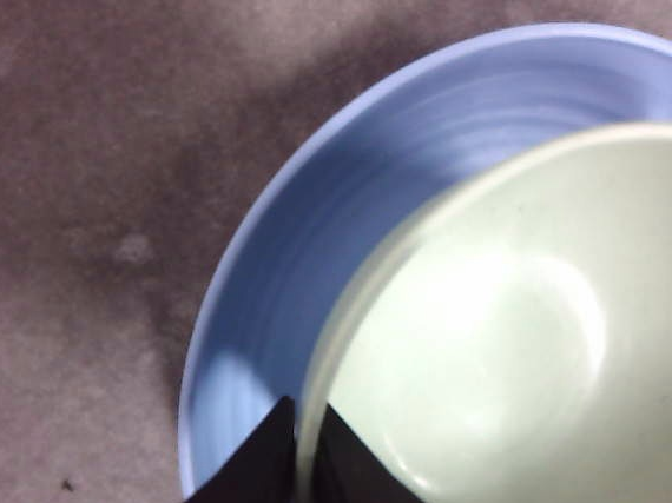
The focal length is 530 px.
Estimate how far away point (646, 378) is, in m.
0.160
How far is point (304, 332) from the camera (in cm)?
15.8
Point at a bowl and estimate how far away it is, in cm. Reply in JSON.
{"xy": [495, 352], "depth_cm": 16.3}
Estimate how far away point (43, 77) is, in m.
0.132
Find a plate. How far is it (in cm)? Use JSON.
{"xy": [271, 283], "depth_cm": 15.0}
